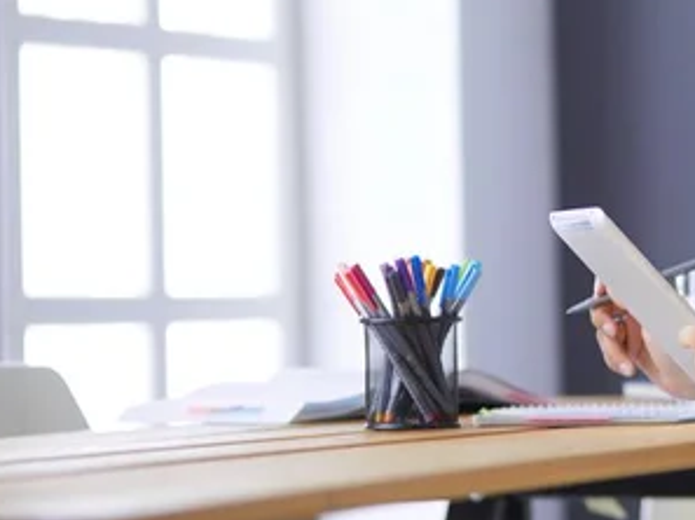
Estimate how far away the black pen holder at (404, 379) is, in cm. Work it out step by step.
Opposite edges: (410, 315), (410, 429)
Actual size ≈ 10.7 cm
Size in pixels = 429 − 315 = 114 px
Focal length ≈ 3500 px
Depth = focal length × actual size / size in pixels = 3500 × 10.7 / 114 = 328.5 cm
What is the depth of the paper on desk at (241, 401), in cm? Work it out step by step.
Opposite edges: (125, 411), (363, 408)
Actual size ≈ 24.2 cm
Size in pixels = √((363 − 125)² + (411 − 408)²) = 238 px
Depth = focal length × actual size / size in pixels = 3500 × 24.2 / 238 = 355.9 cm
